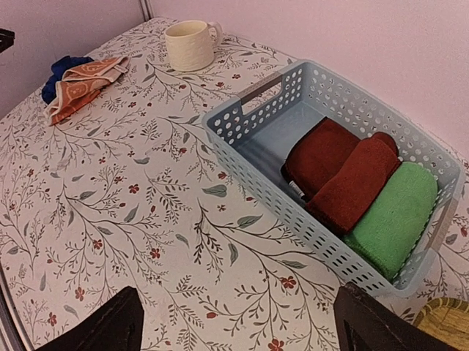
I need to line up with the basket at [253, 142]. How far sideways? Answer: Looks like 1.0 in to the right.
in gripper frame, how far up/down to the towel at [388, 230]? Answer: Move 2.3 in down.
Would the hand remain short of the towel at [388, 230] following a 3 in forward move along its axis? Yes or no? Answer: yes
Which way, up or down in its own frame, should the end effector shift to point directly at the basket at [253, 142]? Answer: Move the gripper down.
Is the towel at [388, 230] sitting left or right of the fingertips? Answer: My answer: right.
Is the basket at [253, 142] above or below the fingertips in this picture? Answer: The basket at [253, 142] appears above the fingertips in the picture.
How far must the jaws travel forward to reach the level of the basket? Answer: About 11.5 in.
